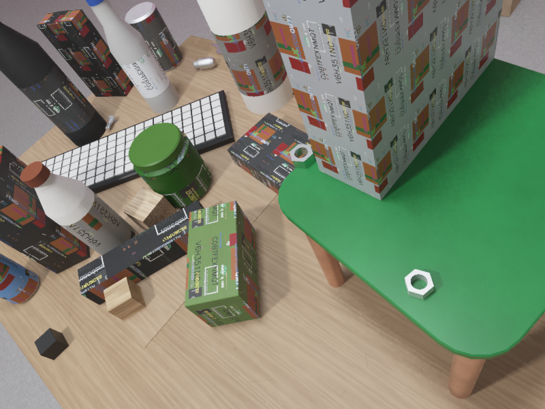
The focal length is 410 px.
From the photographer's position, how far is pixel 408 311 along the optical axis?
26.7 cm

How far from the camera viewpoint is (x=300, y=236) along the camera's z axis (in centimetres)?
54.5

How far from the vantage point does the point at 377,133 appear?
0.267 m

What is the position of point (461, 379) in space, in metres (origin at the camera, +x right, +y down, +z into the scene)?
(0.152, 0.141, 0.330)

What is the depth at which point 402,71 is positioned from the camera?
0.255 m

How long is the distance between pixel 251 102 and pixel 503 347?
54.4 centimetres

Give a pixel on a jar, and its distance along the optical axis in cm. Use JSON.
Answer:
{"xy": [169, 164], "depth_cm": 56.6}

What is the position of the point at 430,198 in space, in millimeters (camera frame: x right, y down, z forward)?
(119, -4, 308)

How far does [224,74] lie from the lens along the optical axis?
2.628 ft

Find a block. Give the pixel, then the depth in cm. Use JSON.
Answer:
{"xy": [51, 343], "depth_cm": 53.7}

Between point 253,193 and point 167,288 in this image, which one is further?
point 253,193

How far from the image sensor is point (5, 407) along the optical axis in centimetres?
137.0

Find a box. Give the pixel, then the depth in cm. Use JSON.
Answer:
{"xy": [86, 52], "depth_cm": 78.2}

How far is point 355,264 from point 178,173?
352 mm

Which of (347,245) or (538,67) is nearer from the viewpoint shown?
(347,245)

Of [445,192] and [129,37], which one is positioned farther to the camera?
[129,37]

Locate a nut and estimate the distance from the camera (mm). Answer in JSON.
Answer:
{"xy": [419, 276], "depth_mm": 273}

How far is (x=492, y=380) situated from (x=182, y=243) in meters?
0.393

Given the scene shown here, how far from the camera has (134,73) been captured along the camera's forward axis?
2.348ft

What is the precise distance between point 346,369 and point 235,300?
139mm

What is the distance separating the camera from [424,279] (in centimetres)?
27.3
